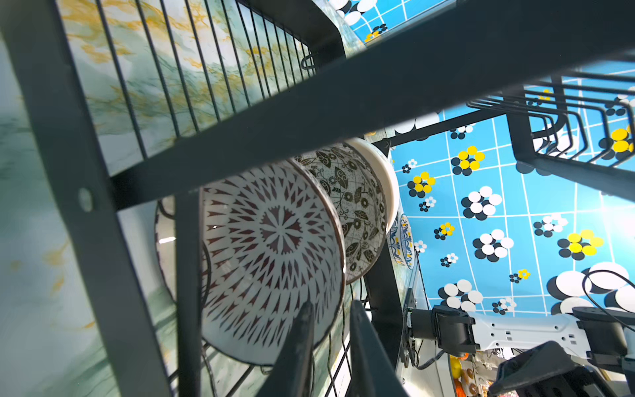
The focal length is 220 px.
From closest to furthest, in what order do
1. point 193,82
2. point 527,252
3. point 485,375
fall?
point 193,82 → point 527,252 → point 485,375

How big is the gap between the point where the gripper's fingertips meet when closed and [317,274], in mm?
38

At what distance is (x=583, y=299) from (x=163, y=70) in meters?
1.06

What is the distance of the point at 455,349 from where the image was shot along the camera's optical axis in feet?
1.62

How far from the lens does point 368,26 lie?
65.6 cm

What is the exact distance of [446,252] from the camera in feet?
2.62

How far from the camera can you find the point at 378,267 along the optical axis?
34.8 cm

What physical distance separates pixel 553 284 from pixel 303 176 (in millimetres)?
946

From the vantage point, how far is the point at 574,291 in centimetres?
65.5

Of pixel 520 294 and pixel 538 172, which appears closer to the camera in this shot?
pixel 538 172

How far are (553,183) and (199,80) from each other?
884mm

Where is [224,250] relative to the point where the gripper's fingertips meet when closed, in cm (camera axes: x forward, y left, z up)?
(5.8, 7.2, 1.0)

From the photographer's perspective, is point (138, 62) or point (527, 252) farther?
point (527, 252)

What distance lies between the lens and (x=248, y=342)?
0.13 meters

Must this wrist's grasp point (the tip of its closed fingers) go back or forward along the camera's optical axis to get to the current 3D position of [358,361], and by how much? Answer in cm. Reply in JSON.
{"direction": "back", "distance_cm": 3.3}

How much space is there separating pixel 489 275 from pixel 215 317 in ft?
2.92

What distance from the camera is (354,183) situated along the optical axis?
0.652ft

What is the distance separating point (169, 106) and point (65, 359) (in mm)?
137

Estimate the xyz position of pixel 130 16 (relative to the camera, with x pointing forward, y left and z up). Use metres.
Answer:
(0.142, 0.127, 0.102)

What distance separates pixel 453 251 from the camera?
0.79m

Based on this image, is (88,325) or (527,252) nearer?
(88,325)

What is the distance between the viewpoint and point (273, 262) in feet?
0.50

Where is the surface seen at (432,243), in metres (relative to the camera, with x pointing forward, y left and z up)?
(0.815, -0.383, -0.192)

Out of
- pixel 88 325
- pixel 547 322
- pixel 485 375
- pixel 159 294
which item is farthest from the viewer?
pixel 485 375

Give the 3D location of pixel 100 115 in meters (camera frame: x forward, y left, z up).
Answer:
(0.122, 0.126, 0.037)

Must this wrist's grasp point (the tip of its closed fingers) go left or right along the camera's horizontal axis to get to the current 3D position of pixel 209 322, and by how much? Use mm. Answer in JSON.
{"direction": "left", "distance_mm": 72}
